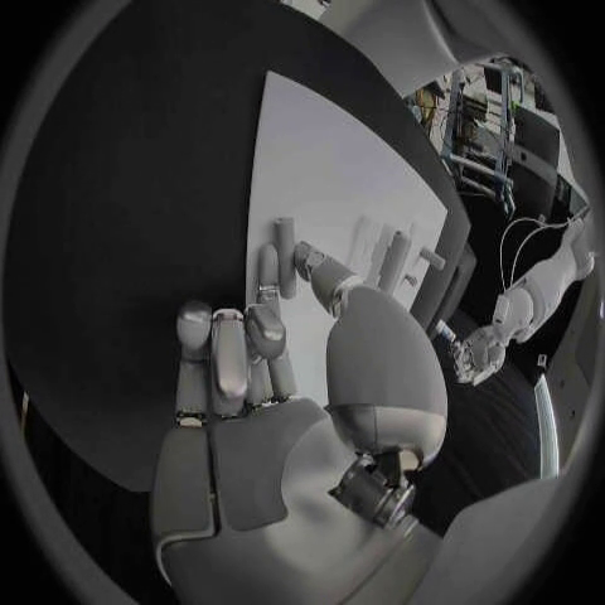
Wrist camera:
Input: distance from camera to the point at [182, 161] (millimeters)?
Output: 75 mm
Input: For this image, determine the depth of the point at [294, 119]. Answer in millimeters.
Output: 90 mm
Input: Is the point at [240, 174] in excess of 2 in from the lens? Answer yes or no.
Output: Yes
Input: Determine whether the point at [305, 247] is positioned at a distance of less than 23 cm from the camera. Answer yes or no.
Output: Yes
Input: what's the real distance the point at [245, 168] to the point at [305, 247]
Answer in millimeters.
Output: 61 mm
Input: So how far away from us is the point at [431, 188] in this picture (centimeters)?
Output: 20.6 cm
